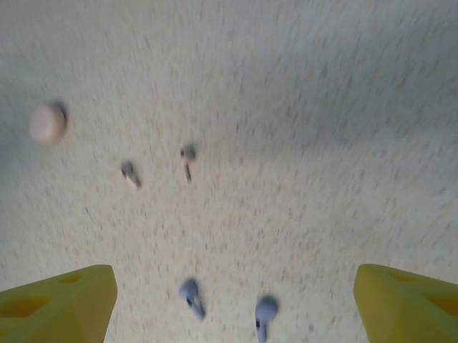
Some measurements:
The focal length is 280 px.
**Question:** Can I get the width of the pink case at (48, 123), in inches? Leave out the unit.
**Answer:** 1.8

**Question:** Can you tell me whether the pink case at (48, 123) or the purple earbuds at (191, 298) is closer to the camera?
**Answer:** purple earbuds

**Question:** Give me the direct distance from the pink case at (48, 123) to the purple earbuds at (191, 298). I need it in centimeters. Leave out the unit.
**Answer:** 26.7

